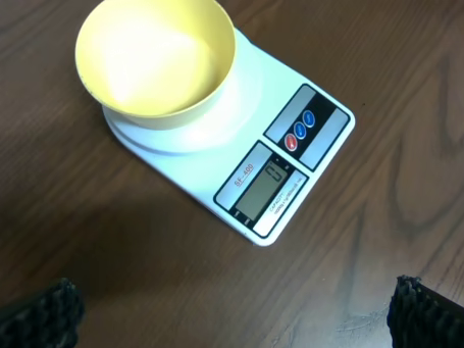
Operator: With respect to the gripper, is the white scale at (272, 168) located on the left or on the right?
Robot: right
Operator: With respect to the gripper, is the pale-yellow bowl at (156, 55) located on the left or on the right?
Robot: left
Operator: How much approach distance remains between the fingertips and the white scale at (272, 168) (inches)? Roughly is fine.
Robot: 8 in or so.
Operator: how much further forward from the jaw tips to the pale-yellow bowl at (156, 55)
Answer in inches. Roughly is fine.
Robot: It's 9 in.
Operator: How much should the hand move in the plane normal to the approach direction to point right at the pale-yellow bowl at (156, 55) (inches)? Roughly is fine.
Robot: It's 3 in to the left and 2 in up in the gripper's frame.
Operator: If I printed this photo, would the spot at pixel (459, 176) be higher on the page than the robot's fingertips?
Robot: Yes.
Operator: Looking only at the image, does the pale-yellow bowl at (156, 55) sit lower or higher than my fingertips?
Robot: The pale-yellow bowl at (156, 55) is higher in the image.
